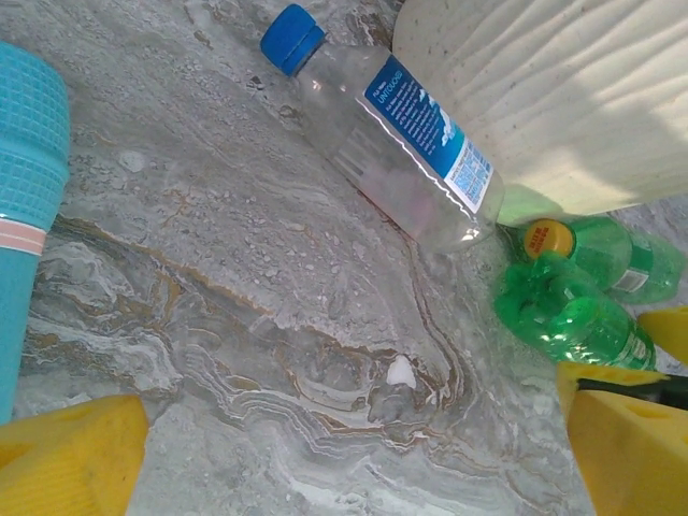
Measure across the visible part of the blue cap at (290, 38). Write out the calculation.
Actual size: about 2.2 cm
Endpoints: (273, 23), (308, 54)
Size in pixels = sqrt((308 - 273)^2 + (54 - 23)^2) = 47 px
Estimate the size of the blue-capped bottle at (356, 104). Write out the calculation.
Actual size: about 16.0 cm
Endpoints: (274, 21), (487, 235)
Size in pixels = sqrt((487 - 274)^2 + (235 - 21)^2) = 302 px
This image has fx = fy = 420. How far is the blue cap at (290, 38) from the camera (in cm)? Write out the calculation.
Distance from the camera = focal length * actual size / size in pixels = 420 * 2.2 / 47 = 19.7 cm
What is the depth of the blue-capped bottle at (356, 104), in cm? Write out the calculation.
Distance from the camera = focal length * actual size / size in pixels = 420 * 16.0 / 302 = 22.3 cm
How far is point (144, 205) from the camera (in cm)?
19.1
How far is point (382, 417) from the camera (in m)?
0.23
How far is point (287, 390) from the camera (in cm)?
20.7
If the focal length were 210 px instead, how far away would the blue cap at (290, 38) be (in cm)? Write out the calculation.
Distance from the camera = focal length * actual size / size in pixels = 210 * 2.2 / 47 = 9.8 cm
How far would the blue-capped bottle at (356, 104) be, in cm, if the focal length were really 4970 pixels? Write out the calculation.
Distance from the camera = focal length * actual size / size in pixels = 4970 * 16.0 / 302 = 263.3 cm
